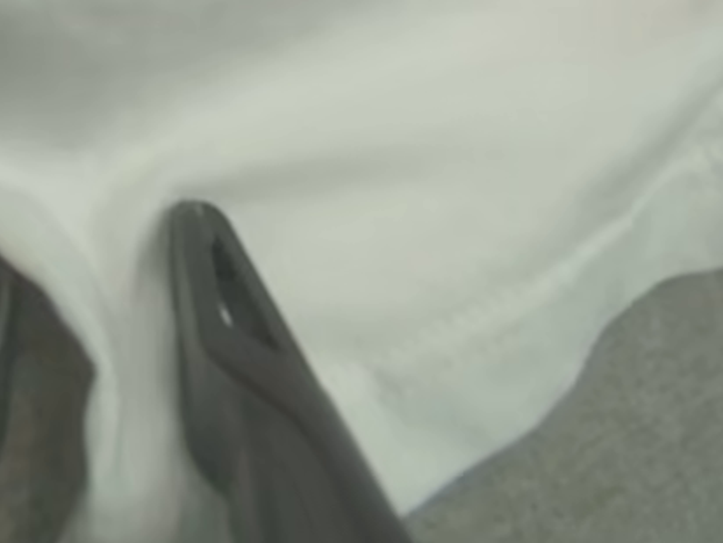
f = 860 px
> Which one is closer to the lens, pixel <232, 65> or pixel <548, 243>, in this image?
Options: pixel <548, 243> | pixel <232, 65>
pixel <232, 65>
> Looking at this photo, what's the depth of pixel <434, 412>?
Options: 4.8 inches | 19.0 inches | 9.6 inches | 2.4 inches
4.8 inches
> In three-dimensional space, how far apart are pixel <429, 20> and pixel <548, 243>?
Options: 1.4 inches | 3.5 inches | 0.9 inches | 2.2 inches
1.4 inches
> Where along the depth axis is pixel <297, 99>, counting from the camera?
Options: 2.0 inches | 4.3 inches
4.3 inches
